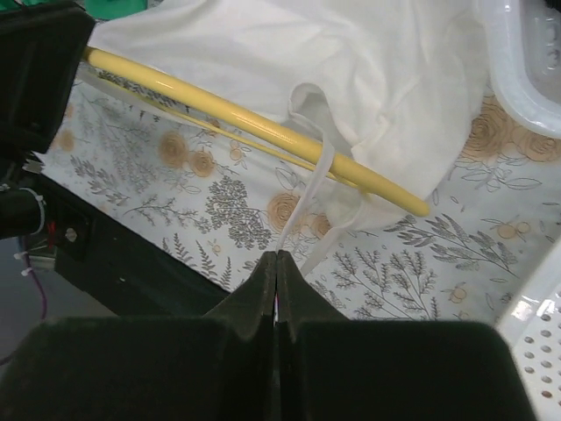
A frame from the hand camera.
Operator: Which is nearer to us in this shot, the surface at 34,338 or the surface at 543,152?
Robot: surface at 34,338
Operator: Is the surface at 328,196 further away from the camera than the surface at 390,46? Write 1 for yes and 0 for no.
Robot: 1
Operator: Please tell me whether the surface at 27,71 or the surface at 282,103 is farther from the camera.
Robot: surface at 282,103
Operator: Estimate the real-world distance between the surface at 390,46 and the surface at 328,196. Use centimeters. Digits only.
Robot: 12.4
